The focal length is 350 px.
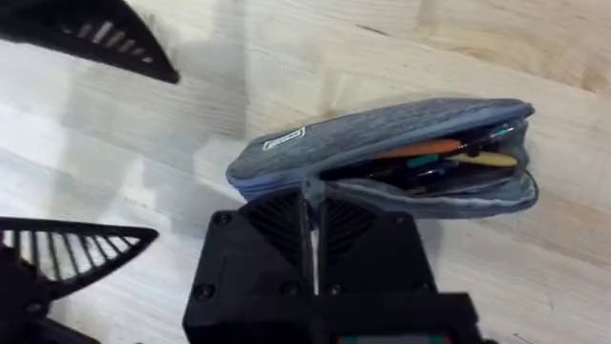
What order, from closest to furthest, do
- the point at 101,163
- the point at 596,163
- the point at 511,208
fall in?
1. the point at 511,208
2. the point at 596,163
3. the point at 101,163

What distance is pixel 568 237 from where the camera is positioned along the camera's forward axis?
29.7 centimetres

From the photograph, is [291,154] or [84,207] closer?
[291,154]

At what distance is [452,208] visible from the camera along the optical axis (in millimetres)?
247

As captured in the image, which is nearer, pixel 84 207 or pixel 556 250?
pixel 556 250

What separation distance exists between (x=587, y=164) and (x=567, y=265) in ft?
0.286

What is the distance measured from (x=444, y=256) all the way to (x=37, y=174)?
417 mm

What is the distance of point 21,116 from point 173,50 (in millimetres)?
183

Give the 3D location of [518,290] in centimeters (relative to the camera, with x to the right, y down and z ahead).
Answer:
(18.2, 10.7, 30.3)

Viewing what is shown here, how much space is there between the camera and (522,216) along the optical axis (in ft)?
0.992

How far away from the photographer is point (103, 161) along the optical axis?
1.171ft

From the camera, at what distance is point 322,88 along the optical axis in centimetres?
32.6

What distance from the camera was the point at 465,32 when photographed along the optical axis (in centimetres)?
30.9

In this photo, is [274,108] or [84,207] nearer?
[274,108]

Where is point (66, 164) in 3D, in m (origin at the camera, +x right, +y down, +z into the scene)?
(-0.253, -0.002, 0.363)

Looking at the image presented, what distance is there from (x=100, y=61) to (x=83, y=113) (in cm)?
19.4

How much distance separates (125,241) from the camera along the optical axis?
0.199 metres

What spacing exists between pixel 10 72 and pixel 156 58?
10.91 inches

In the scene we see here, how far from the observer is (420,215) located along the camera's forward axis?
24.7 centimetres

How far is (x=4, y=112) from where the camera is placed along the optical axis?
1.222 feet

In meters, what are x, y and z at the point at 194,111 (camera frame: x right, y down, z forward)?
(-0.114, -0.055, 0.344)

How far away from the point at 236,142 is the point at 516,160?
239mm

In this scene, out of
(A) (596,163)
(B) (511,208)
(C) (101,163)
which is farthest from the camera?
(C) (101,163)
